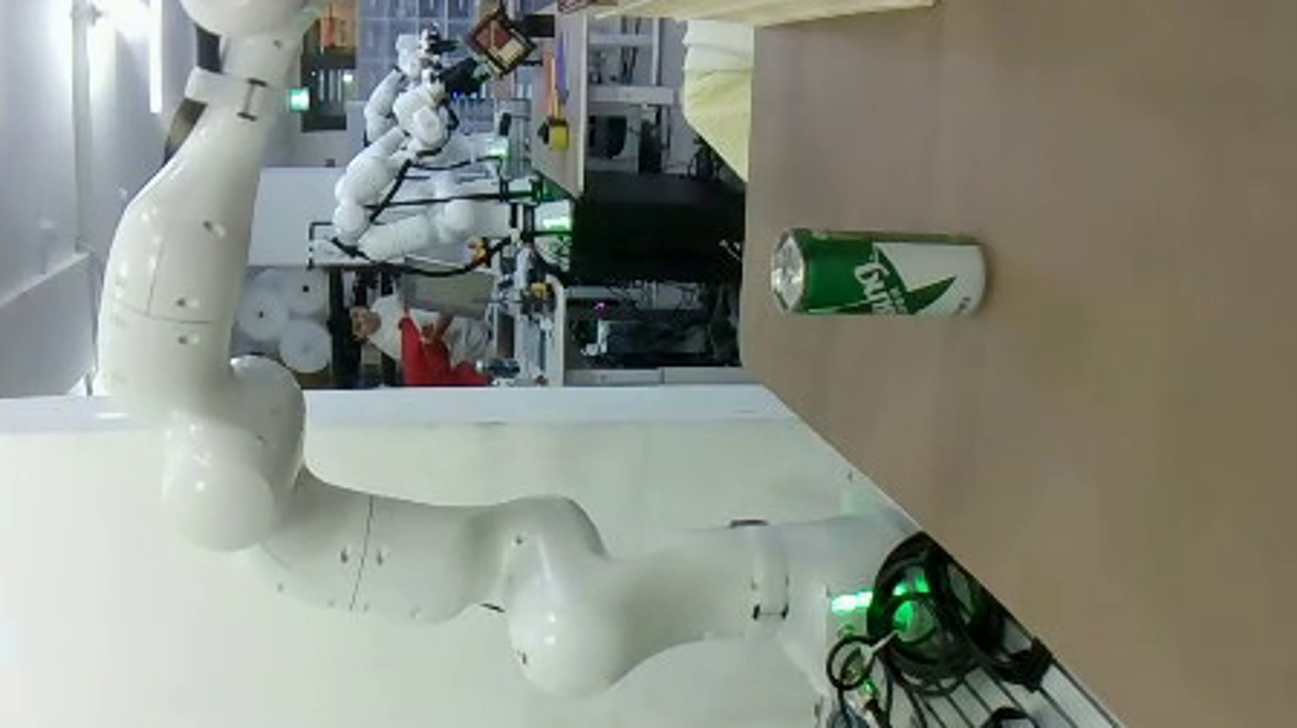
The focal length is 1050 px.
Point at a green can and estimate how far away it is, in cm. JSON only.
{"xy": [879, 278], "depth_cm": 58.1}
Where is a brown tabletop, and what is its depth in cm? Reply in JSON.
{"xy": [1165, 319], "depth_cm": 43.2}
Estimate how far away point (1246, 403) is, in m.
0.38
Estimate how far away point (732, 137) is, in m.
1.26
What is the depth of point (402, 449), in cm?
182.6
